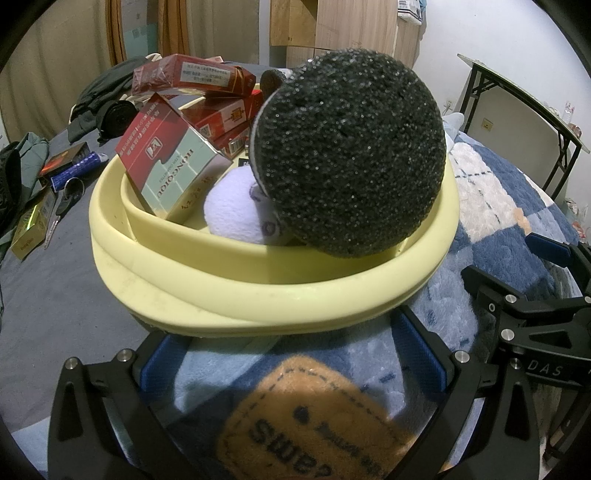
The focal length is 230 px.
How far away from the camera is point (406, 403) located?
0.214 feet

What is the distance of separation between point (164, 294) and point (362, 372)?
0.078 m

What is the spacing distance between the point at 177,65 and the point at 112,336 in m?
0.139

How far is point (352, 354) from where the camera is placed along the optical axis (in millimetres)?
82

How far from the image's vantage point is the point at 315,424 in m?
0.063

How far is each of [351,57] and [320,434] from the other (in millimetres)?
119

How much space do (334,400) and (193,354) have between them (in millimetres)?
60

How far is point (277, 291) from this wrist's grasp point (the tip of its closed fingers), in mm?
74

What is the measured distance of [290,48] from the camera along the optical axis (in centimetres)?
139.4

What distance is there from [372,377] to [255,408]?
0.154 ft

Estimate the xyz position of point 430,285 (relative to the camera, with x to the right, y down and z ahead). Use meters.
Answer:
(0.070, 0.022, 0.098)

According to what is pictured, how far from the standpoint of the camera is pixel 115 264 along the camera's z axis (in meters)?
0.068

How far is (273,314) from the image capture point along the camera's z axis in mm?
58

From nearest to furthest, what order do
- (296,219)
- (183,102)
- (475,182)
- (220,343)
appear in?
(296,219) → (220,343) → (475,182) → (183,102)

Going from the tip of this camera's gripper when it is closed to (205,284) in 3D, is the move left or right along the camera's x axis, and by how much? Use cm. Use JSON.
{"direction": "left", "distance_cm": 2.5}

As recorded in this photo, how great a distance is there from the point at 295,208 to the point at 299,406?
7.1cm

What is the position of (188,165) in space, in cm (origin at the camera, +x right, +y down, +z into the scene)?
(-5.0, -3.7, 9.7)

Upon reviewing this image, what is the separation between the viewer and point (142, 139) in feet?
0.327

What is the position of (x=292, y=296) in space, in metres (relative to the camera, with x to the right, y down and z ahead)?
(0.000, 0.015, 0.059)

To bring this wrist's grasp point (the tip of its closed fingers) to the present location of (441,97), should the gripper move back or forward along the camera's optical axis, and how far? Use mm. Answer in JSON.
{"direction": "forward", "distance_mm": 1067}

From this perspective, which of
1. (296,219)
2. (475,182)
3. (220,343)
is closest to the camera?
(296,219)

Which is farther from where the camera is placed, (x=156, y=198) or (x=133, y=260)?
(x=156, y=198)

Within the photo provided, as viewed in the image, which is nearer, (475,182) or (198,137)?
(198,137)

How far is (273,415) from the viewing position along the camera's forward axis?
6.6 centimetres

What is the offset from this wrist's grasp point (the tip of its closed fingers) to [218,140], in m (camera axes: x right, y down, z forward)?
(-0.049, -0.102, 0.004)

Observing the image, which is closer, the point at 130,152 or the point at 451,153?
the point at 130,152

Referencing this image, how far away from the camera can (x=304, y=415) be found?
2.59 inches
